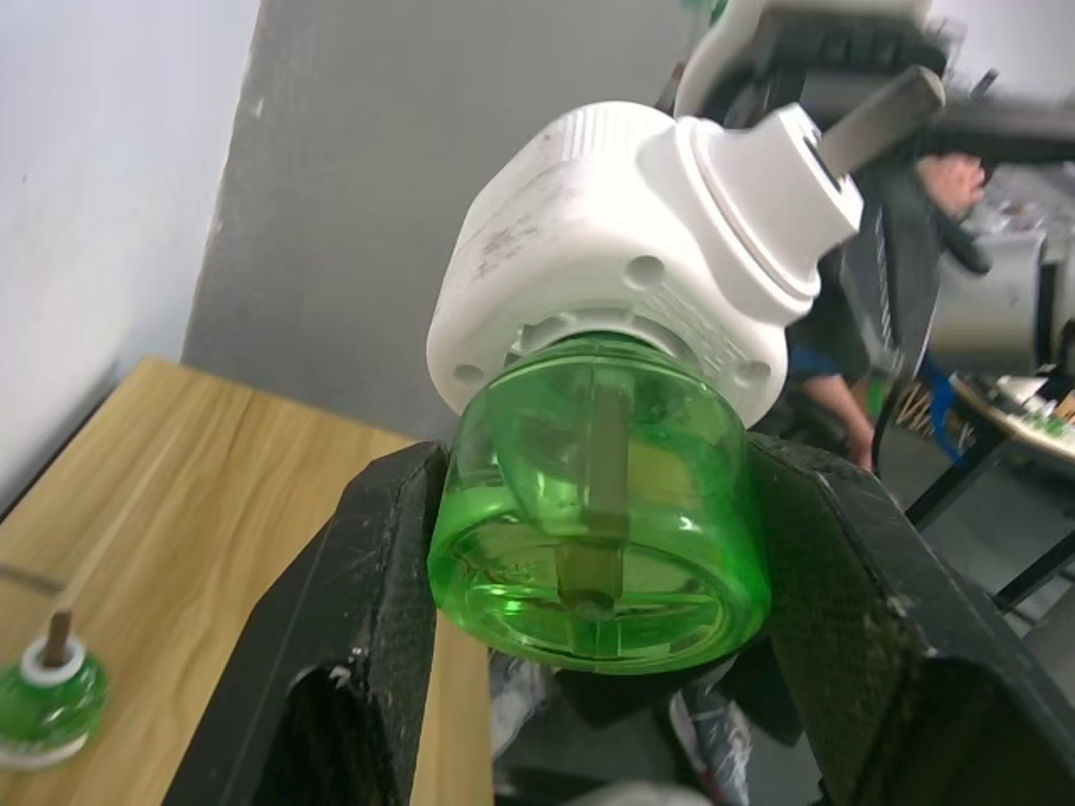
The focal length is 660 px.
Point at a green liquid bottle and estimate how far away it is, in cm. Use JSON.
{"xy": [595, 549], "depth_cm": 7.6}
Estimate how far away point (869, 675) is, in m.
0.063
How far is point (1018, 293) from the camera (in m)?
0.293
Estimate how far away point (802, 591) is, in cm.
7.6
